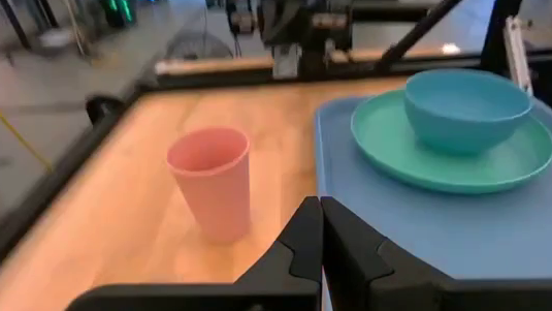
The cup near column 214, row 183 and point column 82, row 173: how much farther off is the second one? 7.5 in
Point column 273, row 180 and point column 124, row 93: how much farther off is the second one? 8.8 in
Point column 321, row 192 and point column 139, row 167: how much farther off is the second one? 4.0 in
